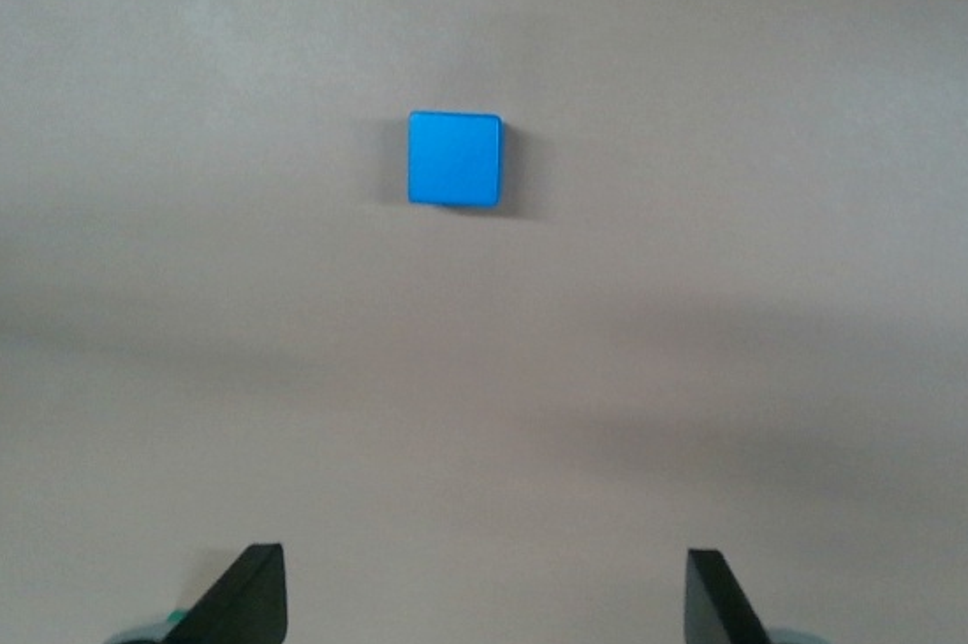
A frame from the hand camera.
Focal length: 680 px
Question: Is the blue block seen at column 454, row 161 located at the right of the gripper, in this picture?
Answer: no

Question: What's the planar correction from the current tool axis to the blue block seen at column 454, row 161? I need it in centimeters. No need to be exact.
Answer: left: 3 centimeters, then up: 12 centimeters

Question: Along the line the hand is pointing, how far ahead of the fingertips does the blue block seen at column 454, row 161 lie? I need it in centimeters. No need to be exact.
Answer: about 23 centimeters

